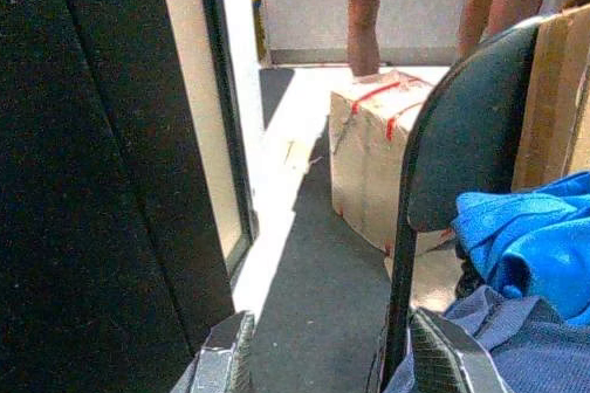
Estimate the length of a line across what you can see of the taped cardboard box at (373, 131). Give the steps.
Real span ≈ 38.0 cm
Edge pixels: (347, 224), (390, 73)
Span in the image = √((390 − 347)² + (224 − 73)²) = 157 px
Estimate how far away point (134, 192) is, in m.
0.263
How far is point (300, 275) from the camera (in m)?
1.174
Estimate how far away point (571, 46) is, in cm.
31.3
